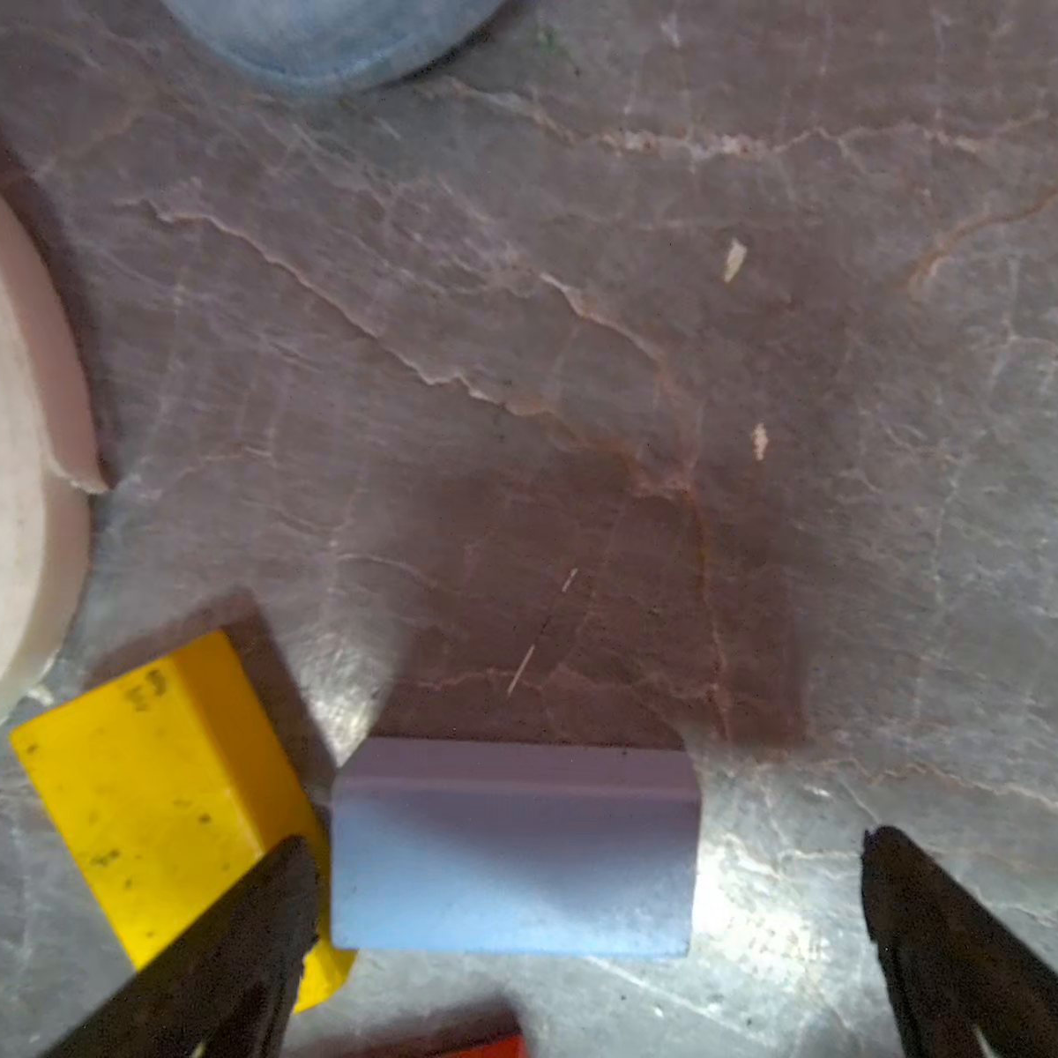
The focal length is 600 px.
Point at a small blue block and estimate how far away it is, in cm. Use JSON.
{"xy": [494, 846], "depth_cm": 9.7}
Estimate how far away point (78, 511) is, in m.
0.10
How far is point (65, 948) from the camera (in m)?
0.11
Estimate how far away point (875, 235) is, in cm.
10.1
